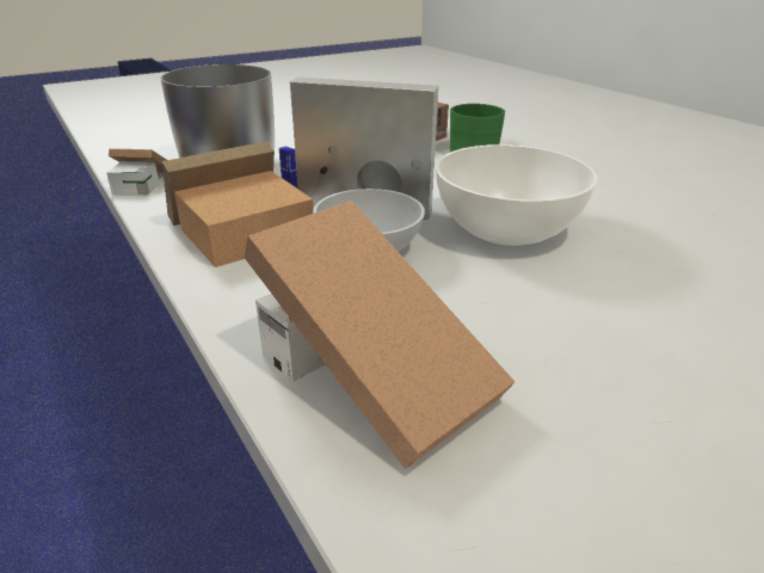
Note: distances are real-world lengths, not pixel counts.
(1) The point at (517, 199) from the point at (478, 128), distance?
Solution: ~11.4 inches
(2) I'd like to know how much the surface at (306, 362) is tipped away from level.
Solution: ~90°
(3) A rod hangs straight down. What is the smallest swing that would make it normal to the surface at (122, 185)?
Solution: ~90°
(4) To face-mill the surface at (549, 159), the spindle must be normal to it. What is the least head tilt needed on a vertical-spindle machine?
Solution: ~82°
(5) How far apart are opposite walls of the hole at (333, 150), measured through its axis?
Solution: ~0.4 inches
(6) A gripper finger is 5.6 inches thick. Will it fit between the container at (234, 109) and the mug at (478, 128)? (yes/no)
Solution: Yes
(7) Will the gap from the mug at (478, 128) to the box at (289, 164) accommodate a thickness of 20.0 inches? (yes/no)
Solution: No
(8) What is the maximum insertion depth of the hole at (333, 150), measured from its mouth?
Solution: ~0.2 inches
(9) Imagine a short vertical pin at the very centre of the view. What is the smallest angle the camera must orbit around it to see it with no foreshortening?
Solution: ~32°
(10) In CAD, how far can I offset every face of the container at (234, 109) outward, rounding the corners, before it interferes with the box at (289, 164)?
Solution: ~2.0 inches
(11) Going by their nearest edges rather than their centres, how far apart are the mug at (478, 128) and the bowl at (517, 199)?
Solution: ~5.1 inches
